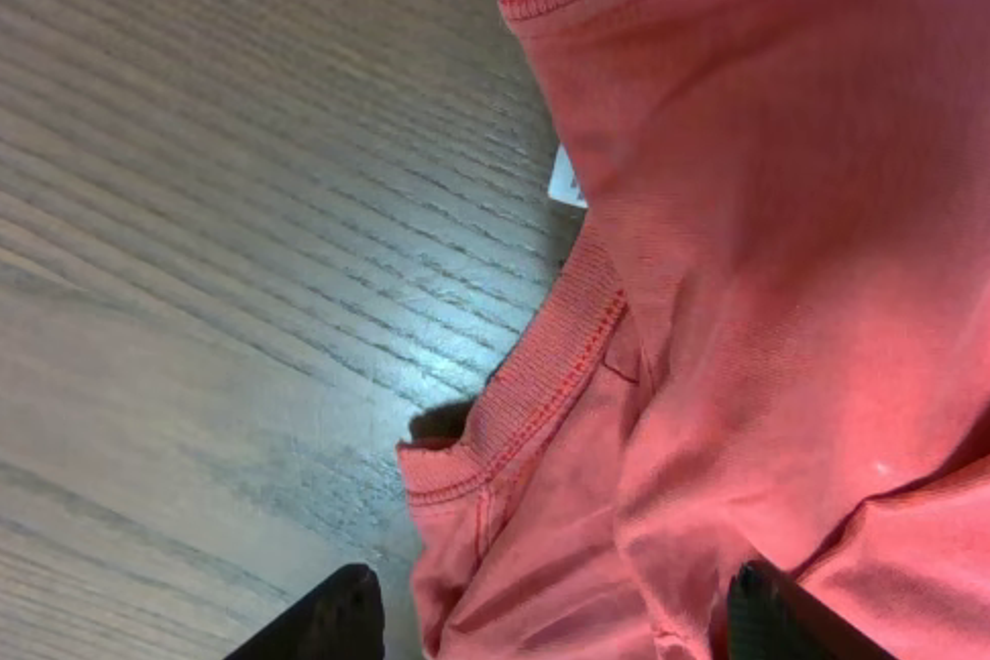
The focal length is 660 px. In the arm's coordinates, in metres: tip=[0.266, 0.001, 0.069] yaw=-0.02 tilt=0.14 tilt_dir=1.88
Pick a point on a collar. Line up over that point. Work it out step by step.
Collar: at (532, 404)
Going straight down, the gripper lands at: (567, 398)
Error right in the picture: about -0.009 m
Error up in the picture: about -0.002 m
Picture right, in the arm's axes = (cos(yaw), sin(yaw)) = (cos(-0.02), sin(-0.02)) = (1.000, -0.020)
Picture up, in the arm's axes = (-sin(yaw), cos(yaw)) = (0.020, 1.000)
Move = error right * picture right + error up * picture up = -0.009 * (1.000, -0.020) + (-0.002) * (0.020, 1.000) = (-0.009, -0.002) m
New position = tip + move = (0.266, 0.001) + (-0.009, -0.002) = (0.257, -0.001) m
Length of the move = sqrt((-0.009)^2 + (-0.002)^2) = 0.009 m
Lined up before the move (within 0.02 m)? 0.009 < 0.02, so yes
